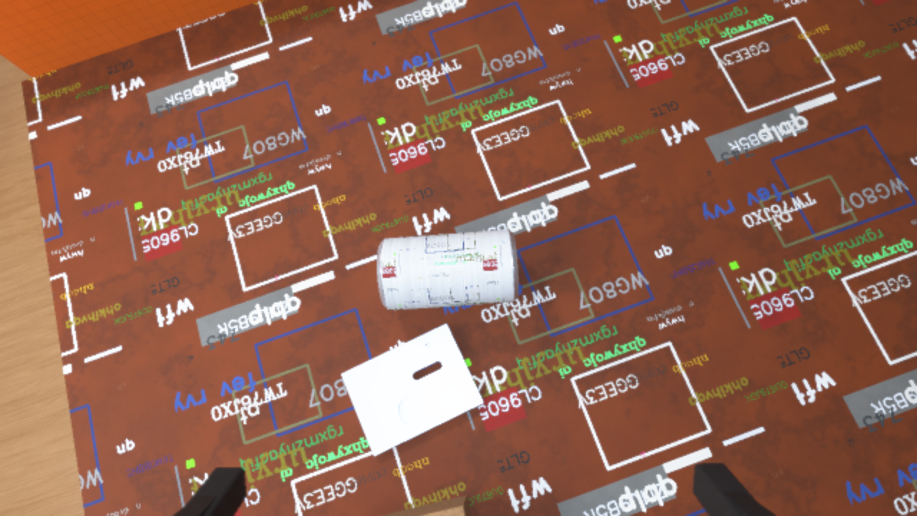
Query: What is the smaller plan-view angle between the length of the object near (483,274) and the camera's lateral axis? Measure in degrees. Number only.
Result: 3
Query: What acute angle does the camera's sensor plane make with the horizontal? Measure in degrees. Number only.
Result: 16
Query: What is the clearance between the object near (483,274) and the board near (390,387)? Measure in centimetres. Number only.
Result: 1.8
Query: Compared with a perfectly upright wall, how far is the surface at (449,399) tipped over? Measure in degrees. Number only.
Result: 90
